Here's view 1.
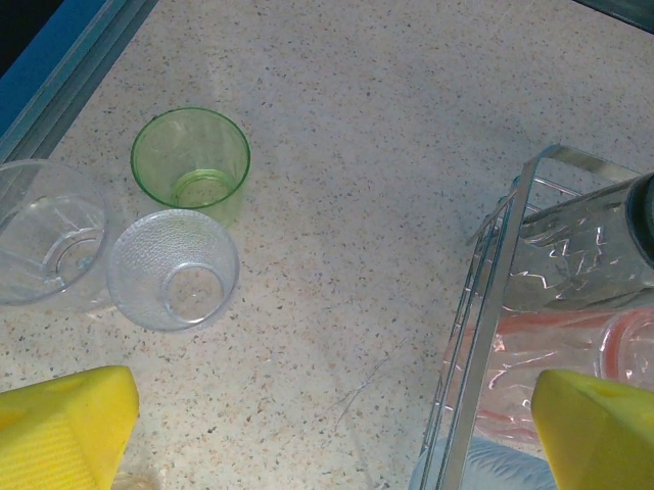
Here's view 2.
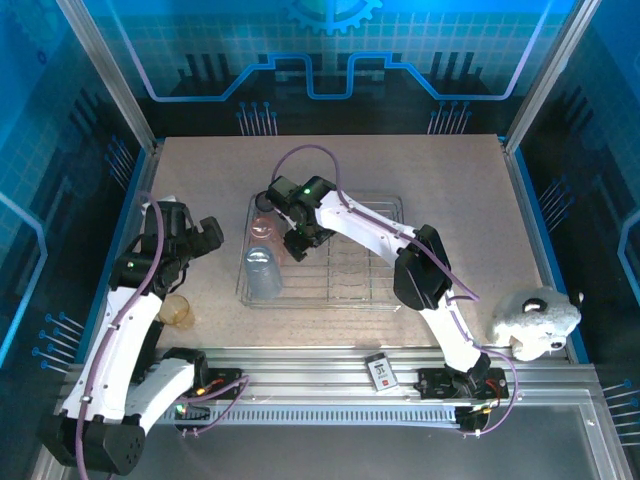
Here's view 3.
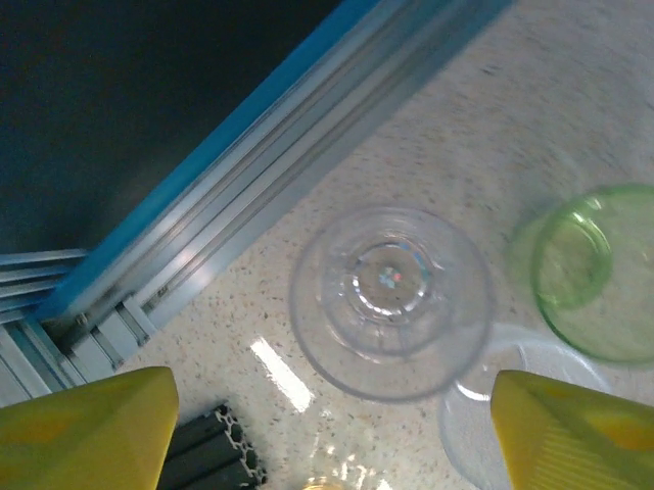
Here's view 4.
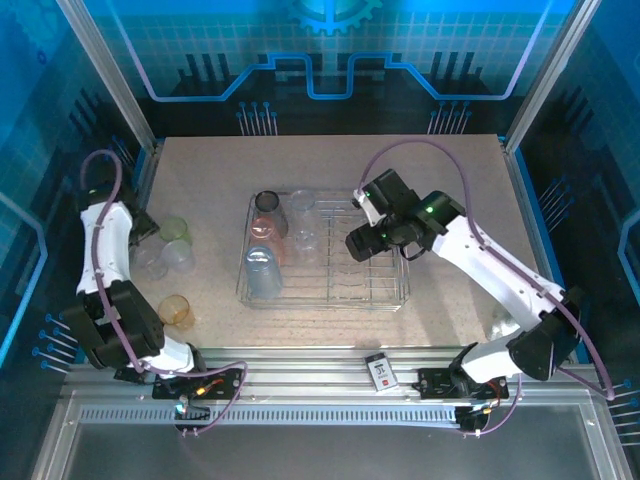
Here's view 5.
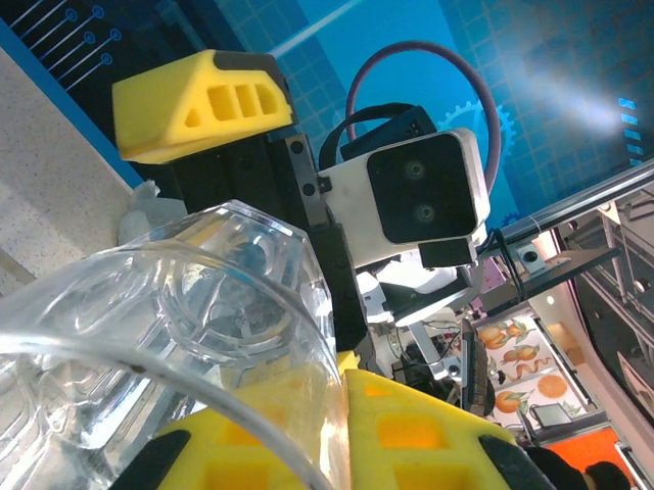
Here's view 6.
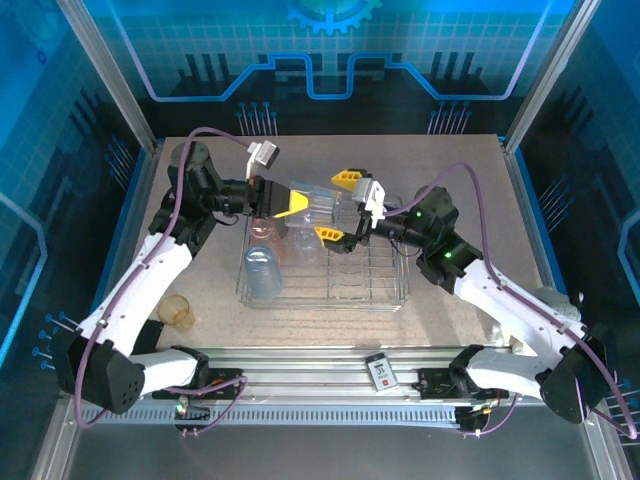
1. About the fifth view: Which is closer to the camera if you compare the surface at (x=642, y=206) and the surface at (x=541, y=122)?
Pretty sure it's the surface at (x=541, y=122).
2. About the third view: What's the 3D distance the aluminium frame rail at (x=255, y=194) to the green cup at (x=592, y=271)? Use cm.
Close to 20.2 centimetres.
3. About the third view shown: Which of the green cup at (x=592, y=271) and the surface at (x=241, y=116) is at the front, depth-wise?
The green cup at (x=592, y=271), I think.
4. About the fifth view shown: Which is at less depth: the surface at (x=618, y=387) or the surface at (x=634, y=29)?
The closer one is the surface at (x=634, y=29).
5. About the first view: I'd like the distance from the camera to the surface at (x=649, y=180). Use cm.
It's 19.1 centimetres away.
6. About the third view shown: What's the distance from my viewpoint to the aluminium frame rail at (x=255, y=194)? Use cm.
It's roughly 27.5 centimetres from the lens.
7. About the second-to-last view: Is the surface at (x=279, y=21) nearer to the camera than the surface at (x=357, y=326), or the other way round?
Going with the surface at (x=357, y=326).
